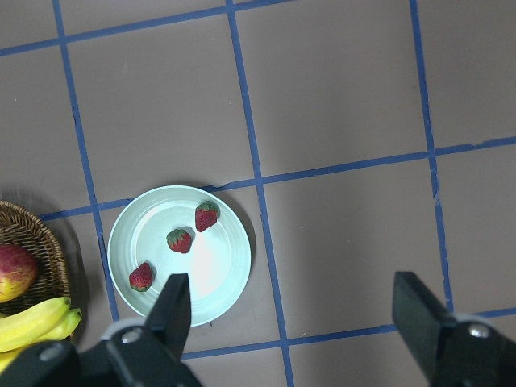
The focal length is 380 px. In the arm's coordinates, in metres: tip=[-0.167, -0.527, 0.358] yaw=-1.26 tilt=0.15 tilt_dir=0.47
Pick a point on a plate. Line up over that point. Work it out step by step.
Plate: at (215, 264)
Where the gripper would land: (285, 203)
Offset right in the image ~ -0.098 m
Offset up in the image ~ -0.084 m
Image right, in the arm's axes = (cos(yaw), sin(yaw)) = (cos(-1.26), sin(-1.26)) = (0.306, -0.952)
Image up, in the arm's axes = (-sin(yaw), cos(yaw)) = (0.952, 0.306)
Move = offset right * image right + offset up * image up = -0.098 * (0.306, -0.952) + (-0.084) * (0.952, 0.306) = (-0.110, 0.068) m
New position = tip + move = (-0.167, -0.527) + (-0.110, 0.068) = (-0.277, -0.459) m
Length of the move = sqrt((-0.110)**2 + 0.068**2) = 0.129 m
Lined up to begin with (within 0.02 m)? 0.129 >= 0.02, so no
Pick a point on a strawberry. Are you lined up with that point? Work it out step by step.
Strawberry: at (178, 238)
Where the gripper would land: (285, 203)
Offset right in the image ~ -0.143 m
Offset up in the image ~ -0.042 m
Image right, in the arm's axes = (cos(yaw), sin(yaw)) = (cos(-1.26), sin(-1.26)) = (0.306, -0.952)
Image up, in the arm's axes = (-sin(yaw), cos(yaw)) = (0.952, 0.306)
Move = offset right * image right + offset up * image up = -0.143 * (0.306, -0.952) + (-0.042) * (0.952, 0.306) = (-0.084, 0.123) m
New position = tip + move = (-0.167, -0.527) + (-0.084, 0.123) = (-0.251, -0.404) m
Length of the move = sqrt((-0.084)**2 + 0.123**2) = 0.149 m
Lined up (within 0.02 m)? 0.149 >= 0.02, so no
